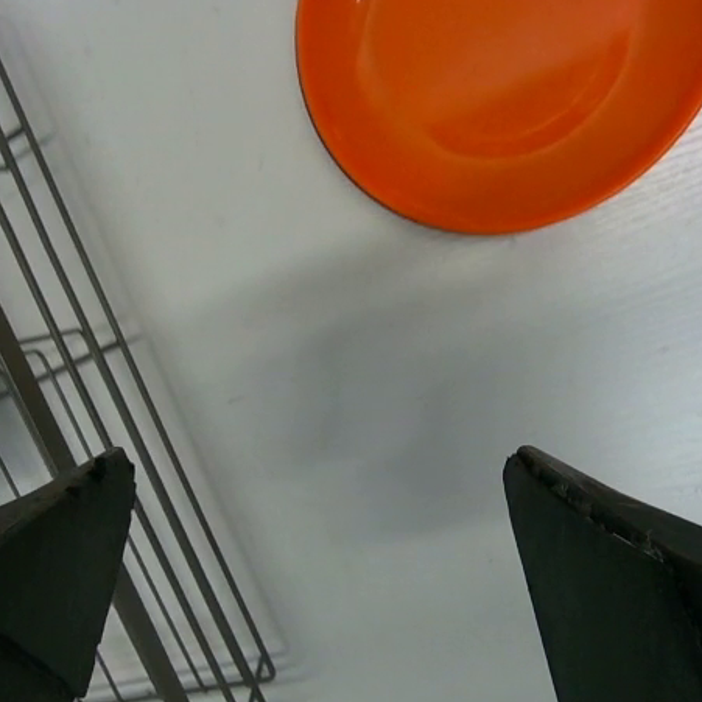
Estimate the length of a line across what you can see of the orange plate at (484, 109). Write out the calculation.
Physical size: about 13.7 cm
Edges: (308, 109), (698, 109)
Apparent size = 698 - 308 = 390 px
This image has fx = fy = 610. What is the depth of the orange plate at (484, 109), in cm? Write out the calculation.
Distance from the camera = focal length * physical size / apparent size = 610 * 13.7 / 390 = 21.4 cm
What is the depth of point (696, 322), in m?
0.238
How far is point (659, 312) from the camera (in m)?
0.241
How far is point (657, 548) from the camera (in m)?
0.083
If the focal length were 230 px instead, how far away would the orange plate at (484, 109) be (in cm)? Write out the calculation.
Distance from the camera = focal length * physical size / apparent size = 230 * 13.7 / 390 = 8.1 cm
